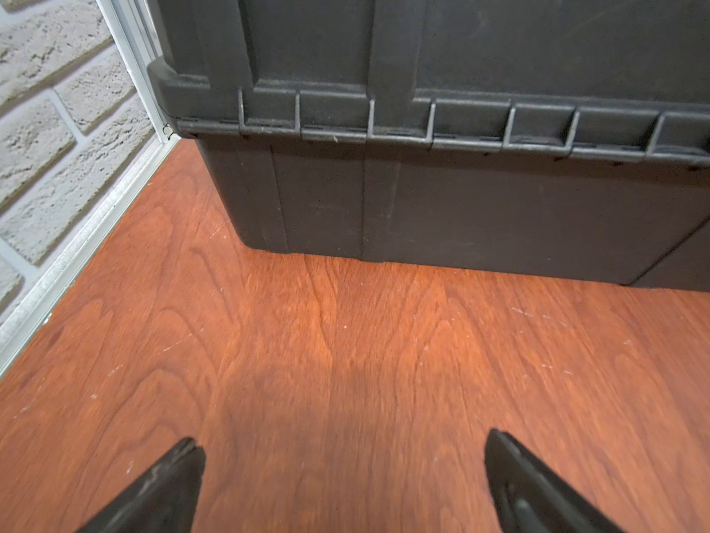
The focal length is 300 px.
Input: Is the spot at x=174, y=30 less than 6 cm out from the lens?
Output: no
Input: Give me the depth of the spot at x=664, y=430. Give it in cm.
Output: 15.8 cm
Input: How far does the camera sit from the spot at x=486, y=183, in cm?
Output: 15.6 cm
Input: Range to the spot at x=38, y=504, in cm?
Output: 13.5 cm
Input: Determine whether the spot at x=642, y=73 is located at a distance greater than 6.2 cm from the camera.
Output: yes
